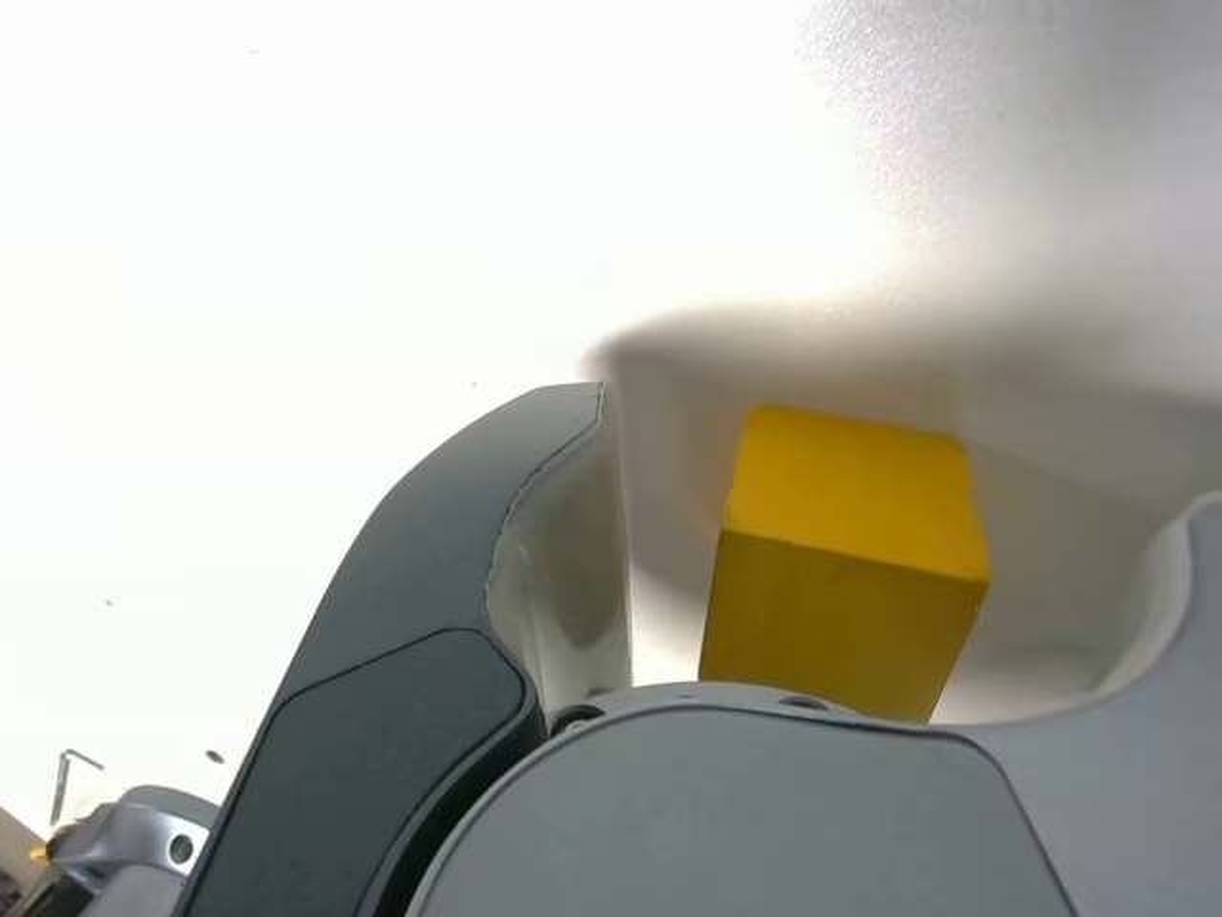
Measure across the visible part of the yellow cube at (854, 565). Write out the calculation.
Physical span ≈ 4.0 cm
Edge pixels: (718, 542), (987, 588)
Span in pixels = √((987 - 718)² + (588 - 542)²) = 273 px
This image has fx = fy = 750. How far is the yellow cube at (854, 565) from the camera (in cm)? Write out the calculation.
Distance from the camera = focal length · physical span / span in pixels = 750 · 4.0 / 273 = 11.0 cm
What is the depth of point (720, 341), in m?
0.142
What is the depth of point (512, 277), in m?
0.147
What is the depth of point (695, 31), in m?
0.115
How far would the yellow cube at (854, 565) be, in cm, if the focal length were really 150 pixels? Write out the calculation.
Distance from the camera = focal length · physical span / span in pixels = 150 · 4.0 / 273 = 2.2 cm
